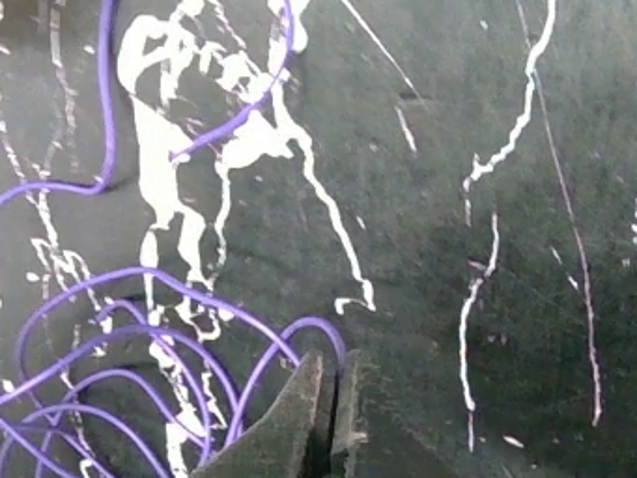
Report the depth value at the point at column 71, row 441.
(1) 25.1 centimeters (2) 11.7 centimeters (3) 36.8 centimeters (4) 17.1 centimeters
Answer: (1) 25.1 centimeters
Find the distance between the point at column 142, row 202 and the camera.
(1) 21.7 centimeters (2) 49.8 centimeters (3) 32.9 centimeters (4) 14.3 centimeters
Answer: (1) 21.7 centimeters
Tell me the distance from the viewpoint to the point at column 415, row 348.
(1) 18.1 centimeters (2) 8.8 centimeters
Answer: (1) 18.1 centimeters
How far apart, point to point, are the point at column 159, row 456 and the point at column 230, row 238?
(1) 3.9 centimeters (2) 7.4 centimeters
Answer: (2) 7.4 centimeters
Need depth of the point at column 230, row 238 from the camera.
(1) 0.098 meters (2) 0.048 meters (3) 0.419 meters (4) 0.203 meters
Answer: (4) 0.203 meters
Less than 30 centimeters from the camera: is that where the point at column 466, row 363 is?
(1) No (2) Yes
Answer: (2) Yes
